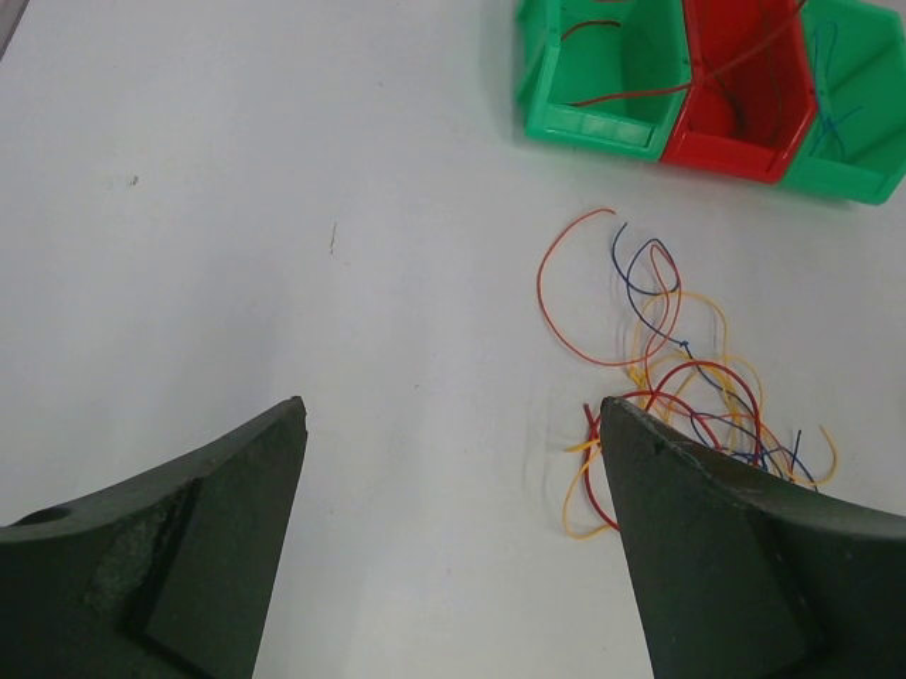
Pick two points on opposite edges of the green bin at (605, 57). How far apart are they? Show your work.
Physical size ≈ 13.1 cm
Edge pixels: (521, 80), (688, 80)
Size in the image = 688 − 521 = 167 px
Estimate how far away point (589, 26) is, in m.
0.520
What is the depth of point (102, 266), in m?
0.358
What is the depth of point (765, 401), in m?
0.456
